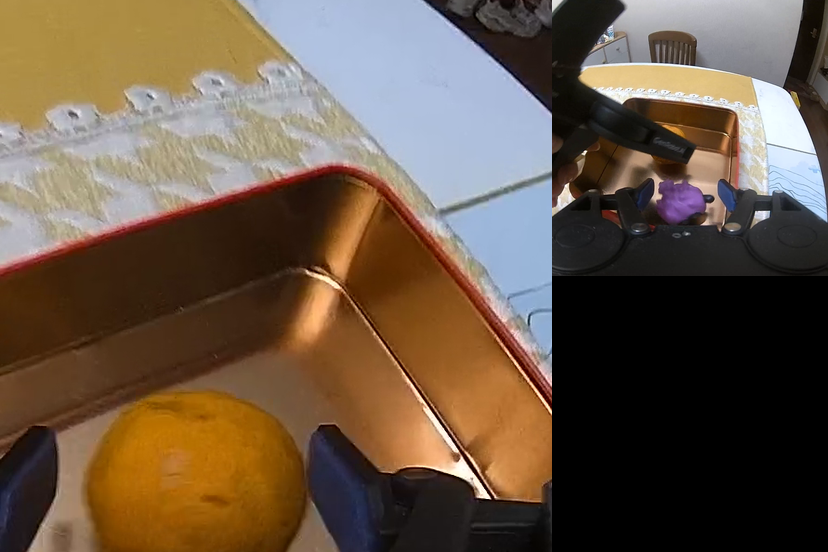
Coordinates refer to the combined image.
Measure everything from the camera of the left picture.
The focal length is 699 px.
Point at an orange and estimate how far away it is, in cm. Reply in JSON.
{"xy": [197, 494], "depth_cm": 14.2}
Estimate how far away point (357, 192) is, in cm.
20.7
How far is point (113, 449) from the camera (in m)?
0.15
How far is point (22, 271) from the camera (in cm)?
17.3
